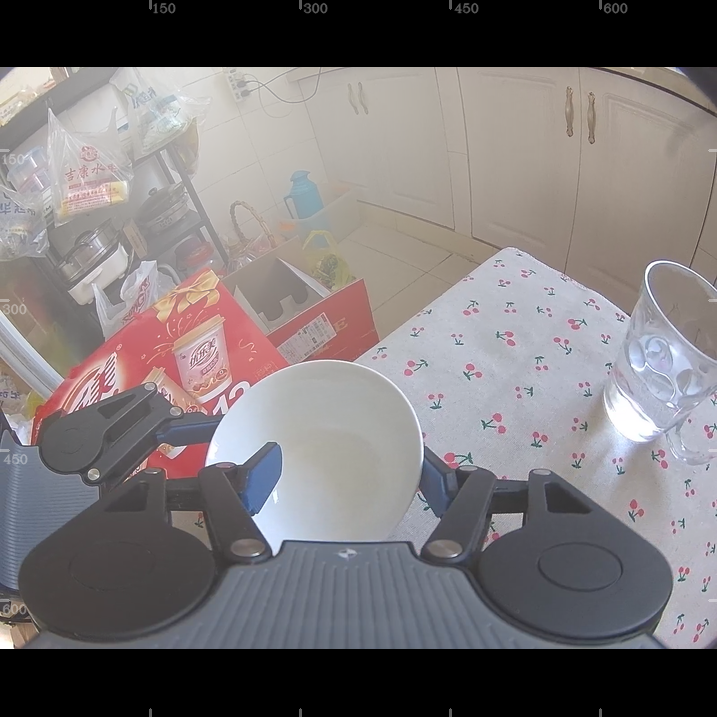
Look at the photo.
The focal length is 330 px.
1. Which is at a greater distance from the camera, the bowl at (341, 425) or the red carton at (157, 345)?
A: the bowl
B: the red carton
B
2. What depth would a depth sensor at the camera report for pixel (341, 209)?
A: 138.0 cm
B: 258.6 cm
A
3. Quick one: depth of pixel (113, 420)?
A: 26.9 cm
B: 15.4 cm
B
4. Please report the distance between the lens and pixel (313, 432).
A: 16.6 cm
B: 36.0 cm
A
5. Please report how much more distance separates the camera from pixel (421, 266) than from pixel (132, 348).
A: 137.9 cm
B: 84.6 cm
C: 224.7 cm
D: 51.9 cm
B
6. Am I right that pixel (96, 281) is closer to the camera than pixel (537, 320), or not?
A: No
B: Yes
A
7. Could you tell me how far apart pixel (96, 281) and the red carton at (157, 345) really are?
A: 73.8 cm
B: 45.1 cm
A
